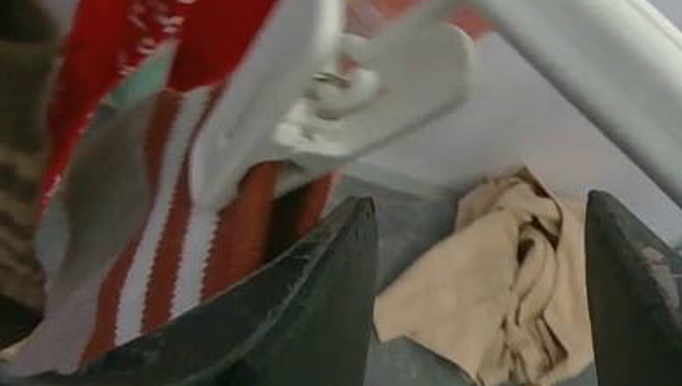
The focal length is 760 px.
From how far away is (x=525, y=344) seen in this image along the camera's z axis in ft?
2.402

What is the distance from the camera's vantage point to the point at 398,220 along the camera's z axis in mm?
745

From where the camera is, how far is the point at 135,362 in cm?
8.0

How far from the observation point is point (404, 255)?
0.730 meters

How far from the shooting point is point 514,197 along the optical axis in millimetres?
760

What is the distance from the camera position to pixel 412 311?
2.252 ft

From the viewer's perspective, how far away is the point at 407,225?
0.752m

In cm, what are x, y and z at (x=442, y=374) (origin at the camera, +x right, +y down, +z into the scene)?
(9.4, 16.2, 69.4)

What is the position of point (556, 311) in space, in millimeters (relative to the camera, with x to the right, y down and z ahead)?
(216, 119, 748)

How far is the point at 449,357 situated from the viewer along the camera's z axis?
68.5 cm

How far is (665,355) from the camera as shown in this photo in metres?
0.077

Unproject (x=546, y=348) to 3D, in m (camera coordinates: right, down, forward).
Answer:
(0.200, 0.152, 0.731)
